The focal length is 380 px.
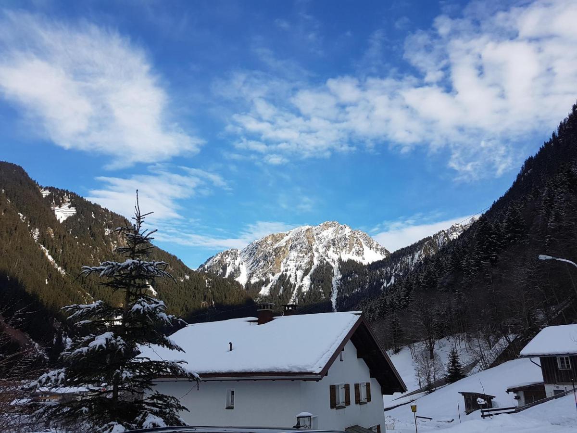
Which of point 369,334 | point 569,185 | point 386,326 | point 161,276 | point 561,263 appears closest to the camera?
point 161,276

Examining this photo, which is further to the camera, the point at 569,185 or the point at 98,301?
the point at 569,185

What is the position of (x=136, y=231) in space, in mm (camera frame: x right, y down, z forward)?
(-4858, 470, 12180)

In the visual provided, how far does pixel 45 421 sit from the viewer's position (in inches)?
375

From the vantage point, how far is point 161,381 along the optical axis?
19.8 metres

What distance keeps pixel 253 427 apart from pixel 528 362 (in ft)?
149

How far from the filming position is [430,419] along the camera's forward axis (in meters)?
32.7

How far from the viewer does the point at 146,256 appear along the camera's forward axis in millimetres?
12703

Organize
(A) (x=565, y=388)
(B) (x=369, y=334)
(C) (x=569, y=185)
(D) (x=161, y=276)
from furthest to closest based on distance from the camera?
(C) (x=569, y=185)
(A) (x=565, y=388)
(B) (x=369, y=334)
(D) (x=161, y=276)

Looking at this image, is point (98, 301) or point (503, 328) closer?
point (98, 301)

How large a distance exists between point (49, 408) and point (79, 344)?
1587mm

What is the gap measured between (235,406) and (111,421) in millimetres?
8333

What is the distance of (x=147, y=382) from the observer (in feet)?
35.2

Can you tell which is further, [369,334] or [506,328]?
[506,328]

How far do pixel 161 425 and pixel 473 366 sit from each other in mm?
54789

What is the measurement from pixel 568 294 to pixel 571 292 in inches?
53.5

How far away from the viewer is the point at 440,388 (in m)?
46.7

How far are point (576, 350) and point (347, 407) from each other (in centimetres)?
2098

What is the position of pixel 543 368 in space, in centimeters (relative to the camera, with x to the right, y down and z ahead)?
(2081, 1244, 3109)

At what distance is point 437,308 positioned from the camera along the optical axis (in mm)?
71250

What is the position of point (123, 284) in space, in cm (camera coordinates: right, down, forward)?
(-500, 205, 1155)

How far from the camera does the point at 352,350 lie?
21.3 metres

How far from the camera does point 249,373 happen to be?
16312 mm
